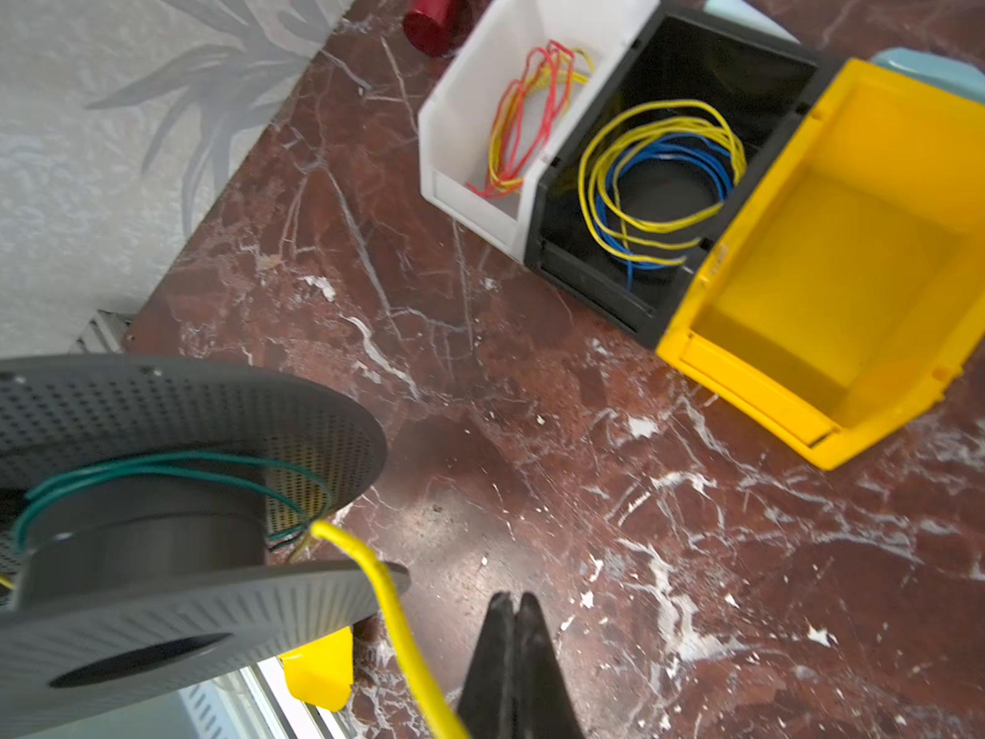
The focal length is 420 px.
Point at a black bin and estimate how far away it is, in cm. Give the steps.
Position in the image: (697, 57)
Edges: (592, 104), (742, 203)
Size in the image = sqrt((742 - 592)^2 + (203 - 104)^2) = 180 px
True size ≈ 11.7 cm
Distance from the camera = focal length * true size / size in the image = 420 * 11.7 / 180 = 27.3 cm
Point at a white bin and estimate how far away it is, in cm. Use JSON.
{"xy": [599, 26], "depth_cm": 31.3}
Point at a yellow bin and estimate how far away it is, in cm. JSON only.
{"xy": [919, 193], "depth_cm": 26.4}
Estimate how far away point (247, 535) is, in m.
0.169
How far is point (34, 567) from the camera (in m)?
0.143
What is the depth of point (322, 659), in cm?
35.2
